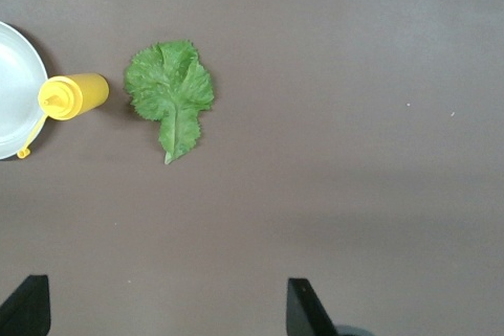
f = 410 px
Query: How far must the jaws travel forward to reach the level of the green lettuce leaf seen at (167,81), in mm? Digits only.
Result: 401
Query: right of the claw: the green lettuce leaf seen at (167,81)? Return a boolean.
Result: false
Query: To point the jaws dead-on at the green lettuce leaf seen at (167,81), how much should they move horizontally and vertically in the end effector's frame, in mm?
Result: left 28 / up 94
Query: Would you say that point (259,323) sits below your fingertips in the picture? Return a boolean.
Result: true
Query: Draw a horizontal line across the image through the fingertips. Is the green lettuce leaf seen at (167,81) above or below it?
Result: above
